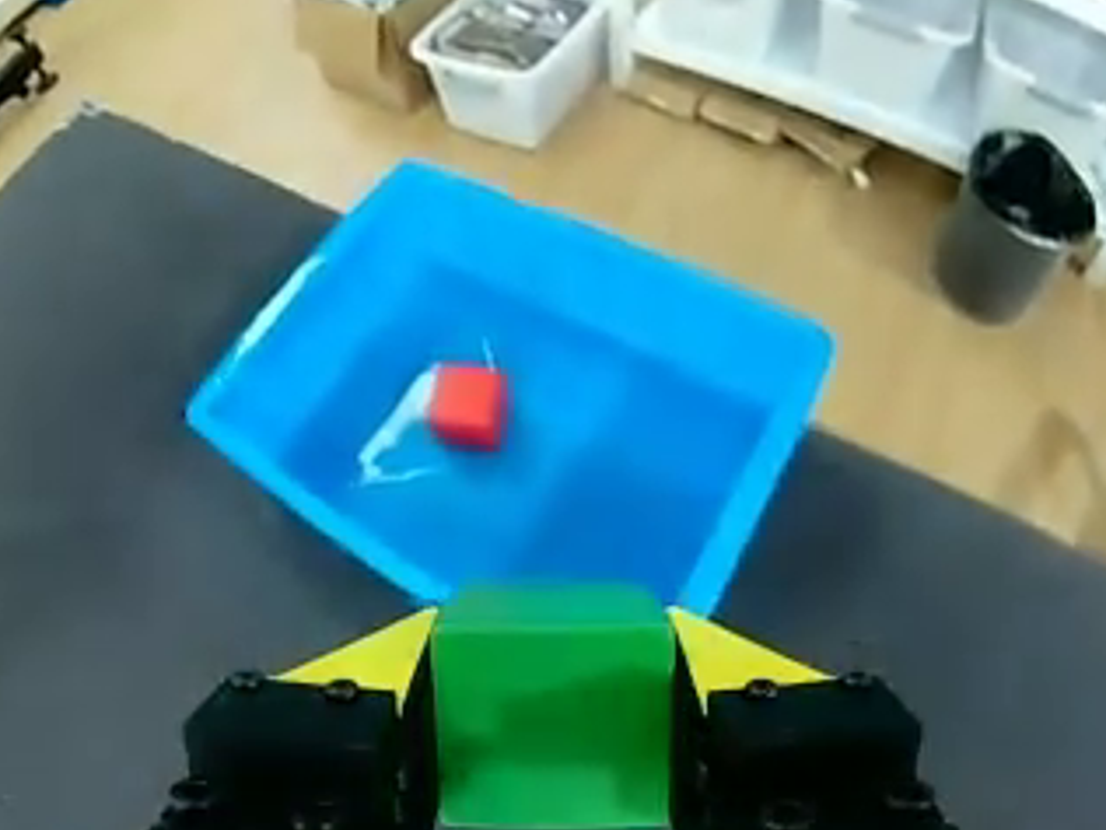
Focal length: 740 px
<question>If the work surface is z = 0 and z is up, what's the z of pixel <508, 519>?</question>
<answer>Roughly 0.0 centimeters</answer>
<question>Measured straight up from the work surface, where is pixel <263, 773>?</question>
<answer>Roughly 23.8 centimeters</answer>
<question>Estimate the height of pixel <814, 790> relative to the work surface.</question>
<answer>Roughly 23.0 centimeters</answer>
